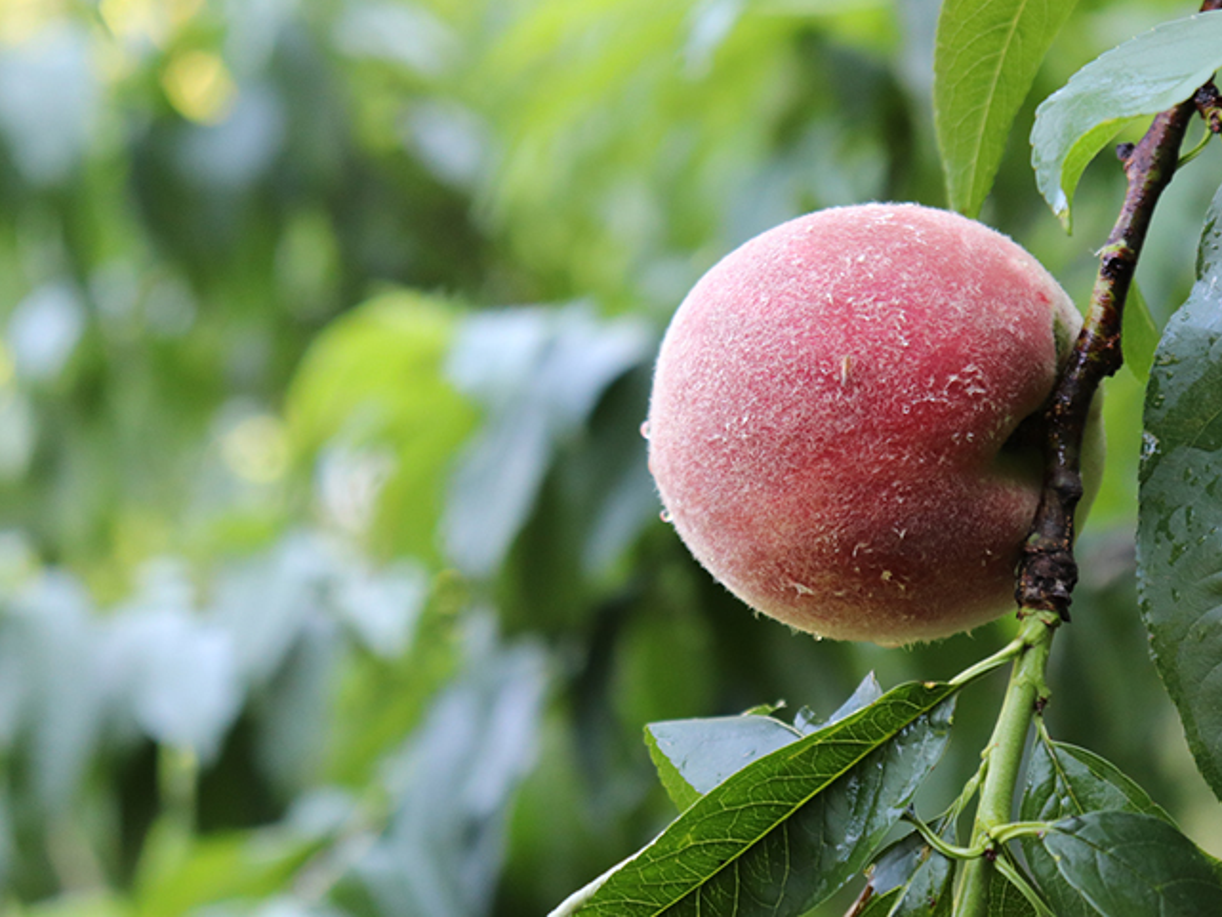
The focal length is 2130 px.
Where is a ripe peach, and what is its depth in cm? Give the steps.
Pixel: (860, 418)
Opposite edges: (799, 628), (925, 208)
Span in pixels = sqrt((925 - 799)^2 + (628 - 208)^2) = 438 px
Physical span ≈ 7.1 cm
Distance = focal length * physical span / span in pixels = 2130 * 7.1 / 438 = 34.5 cm
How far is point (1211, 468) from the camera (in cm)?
31.1
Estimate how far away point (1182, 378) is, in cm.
31.5
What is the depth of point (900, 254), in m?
0.349
